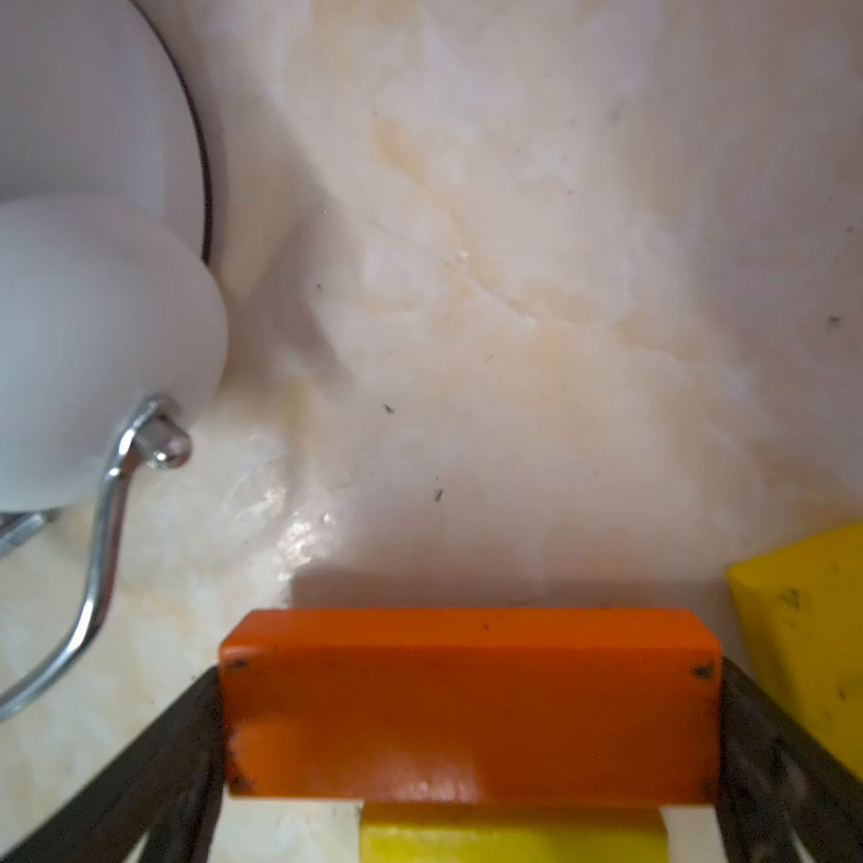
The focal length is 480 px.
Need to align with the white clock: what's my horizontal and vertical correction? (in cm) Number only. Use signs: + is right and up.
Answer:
-5.2, 7.1
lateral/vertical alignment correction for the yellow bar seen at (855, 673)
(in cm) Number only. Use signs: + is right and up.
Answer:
7.3, 1.2
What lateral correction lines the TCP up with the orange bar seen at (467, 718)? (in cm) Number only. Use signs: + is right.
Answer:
0.3
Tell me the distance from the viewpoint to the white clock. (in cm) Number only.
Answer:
5.8
